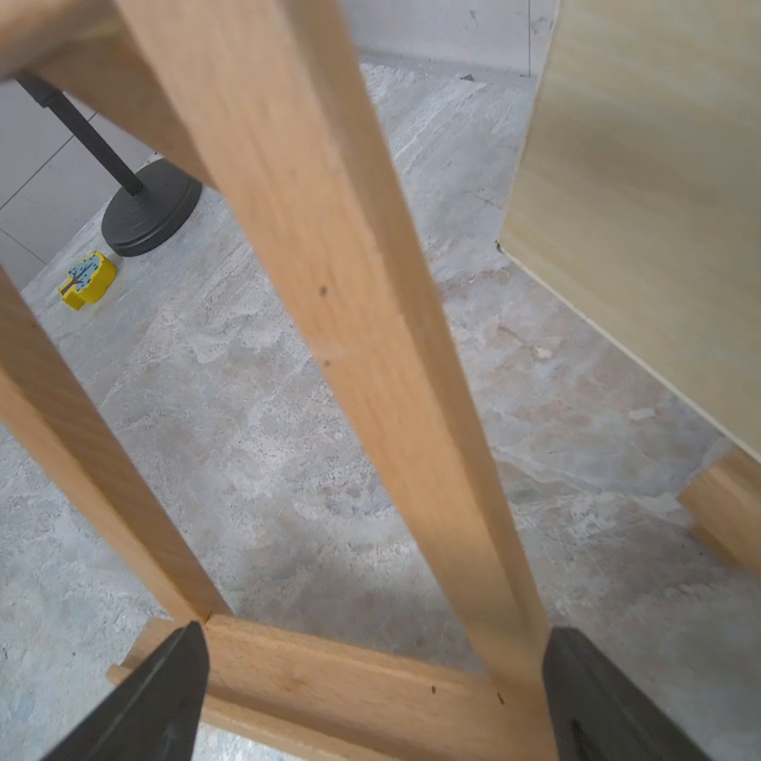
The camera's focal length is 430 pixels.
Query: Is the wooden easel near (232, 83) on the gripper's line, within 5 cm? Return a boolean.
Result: false
